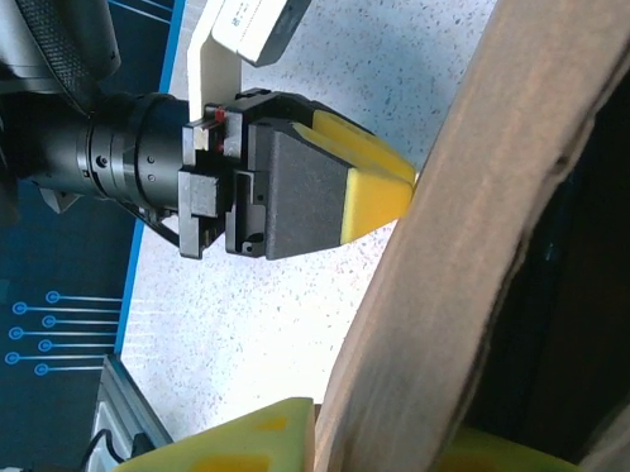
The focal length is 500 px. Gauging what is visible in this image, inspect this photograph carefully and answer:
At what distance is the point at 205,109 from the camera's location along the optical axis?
220 millimetres

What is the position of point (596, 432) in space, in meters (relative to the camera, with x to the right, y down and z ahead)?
(0.097, 0.068, 0.166)

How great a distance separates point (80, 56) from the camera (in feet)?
0.714

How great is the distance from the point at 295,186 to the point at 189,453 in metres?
0.147

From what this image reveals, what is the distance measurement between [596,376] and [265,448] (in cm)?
14.1

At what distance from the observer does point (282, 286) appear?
39.0cm

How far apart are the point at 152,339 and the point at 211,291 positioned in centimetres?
17.4

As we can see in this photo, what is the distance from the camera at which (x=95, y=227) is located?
2.440 feet

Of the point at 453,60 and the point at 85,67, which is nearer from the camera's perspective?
the point at 85,67

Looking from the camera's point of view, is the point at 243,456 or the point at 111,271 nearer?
the point at 243,456

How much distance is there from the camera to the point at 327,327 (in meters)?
0.339

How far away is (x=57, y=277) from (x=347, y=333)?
56.7 cm

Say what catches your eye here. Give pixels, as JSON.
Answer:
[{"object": "paper box", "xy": [496, 182]}]

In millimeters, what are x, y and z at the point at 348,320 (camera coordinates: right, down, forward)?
(22, 55, 321)

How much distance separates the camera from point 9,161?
0.242 meters

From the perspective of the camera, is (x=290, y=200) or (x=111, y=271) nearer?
(x=290, y=200)

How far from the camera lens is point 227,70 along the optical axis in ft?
0.732

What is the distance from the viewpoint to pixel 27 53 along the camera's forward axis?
8.28 inches
